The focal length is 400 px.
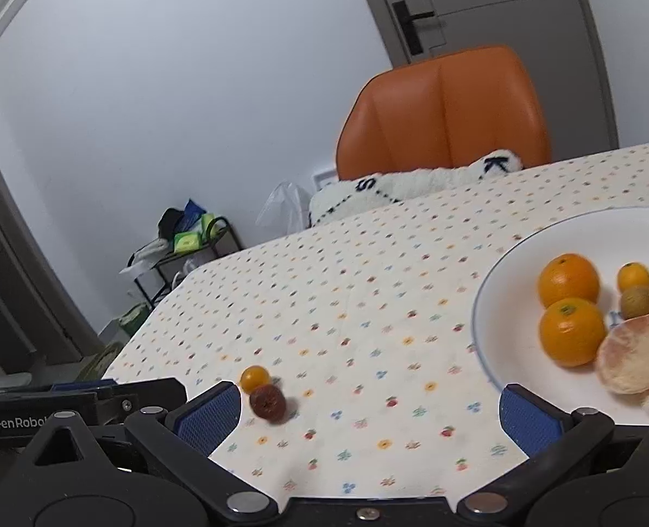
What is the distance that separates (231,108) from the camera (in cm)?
172.7

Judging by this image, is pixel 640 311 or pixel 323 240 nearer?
pixel 640 311

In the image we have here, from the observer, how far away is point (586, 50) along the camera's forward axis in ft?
4.036

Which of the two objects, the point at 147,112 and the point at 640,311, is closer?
the point at 640,311

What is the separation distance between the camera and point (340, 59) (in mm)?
1529

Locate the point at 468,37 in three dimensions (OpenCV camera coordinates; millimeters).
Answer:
(539, -908, 1353)

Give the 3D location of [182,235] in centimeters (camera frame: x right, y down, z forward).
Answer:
(-69.0, -14.2, 189.0)

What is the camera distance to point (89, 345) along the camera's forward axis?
2513mm

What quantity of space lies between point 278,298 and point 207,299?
13.0 cm

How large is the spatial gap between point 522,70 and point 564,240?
0.501 m

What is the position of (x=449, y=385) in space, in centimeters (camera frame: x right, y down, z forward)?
(7.5, 7.4, 22.9)

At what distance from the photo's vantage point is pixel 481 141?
704mm

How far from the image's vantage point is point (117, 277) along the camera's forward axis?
239.8 centimetres

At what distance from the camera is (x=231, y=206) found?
1.981 metres

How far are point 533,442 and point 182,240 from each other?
193.7 centimetres

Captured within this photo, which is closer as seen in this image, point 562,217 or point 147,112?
point 562,217

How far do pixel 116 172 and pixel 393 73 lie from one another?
1.772 meters

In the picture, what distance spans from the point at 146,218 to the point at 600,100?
2324mm

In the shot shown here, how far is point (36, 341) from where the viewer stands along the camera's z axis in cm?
264.3

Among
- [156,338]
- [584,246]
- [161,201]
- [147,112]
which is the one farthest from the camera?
[161,201]

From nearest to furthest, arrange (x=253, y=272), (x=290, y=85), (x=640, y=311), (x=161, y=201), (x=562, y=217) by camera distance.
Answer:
1. (x=640, y=311)
2. (x=562, y=217)
3. (x=253, y=272)
4. (x=290, y=85)
5. (x=161, y=201)

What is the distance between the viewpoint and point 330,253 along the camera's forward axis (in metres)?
0.469

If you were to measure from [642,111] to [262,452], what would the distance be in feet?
5.154
